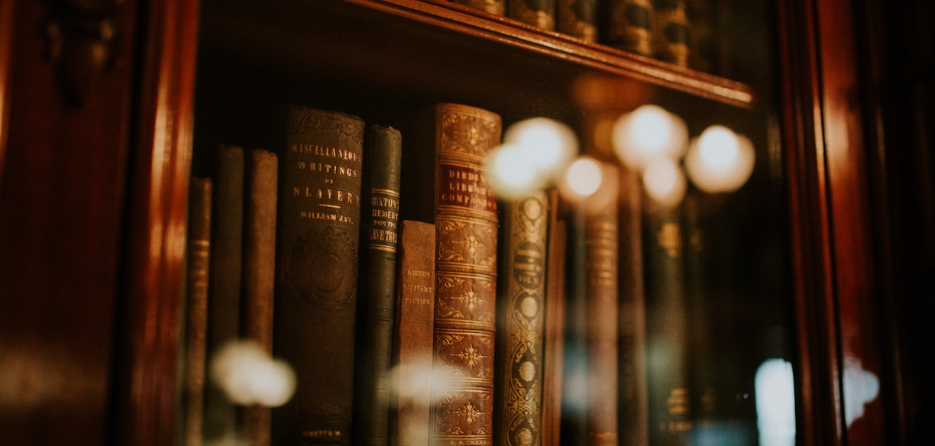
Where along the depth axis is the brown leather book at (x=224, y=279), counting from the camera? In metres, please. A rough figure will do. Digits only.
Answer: 0.79
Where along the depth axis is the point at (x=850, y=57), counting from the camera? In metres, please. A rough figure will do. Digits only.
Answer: 1.02
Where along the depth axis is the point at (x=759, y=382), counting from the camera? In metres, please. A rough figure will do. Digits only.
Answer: 0.97
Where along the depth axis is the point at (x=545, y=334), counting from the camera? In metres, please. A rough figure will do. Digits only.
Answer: 0.93
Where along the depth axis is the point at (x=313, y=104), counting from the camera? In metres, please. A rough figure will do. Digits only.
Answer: 0.85
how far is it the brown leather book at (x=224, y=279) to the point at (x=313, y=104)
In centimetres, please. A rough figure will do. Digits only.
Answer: 14
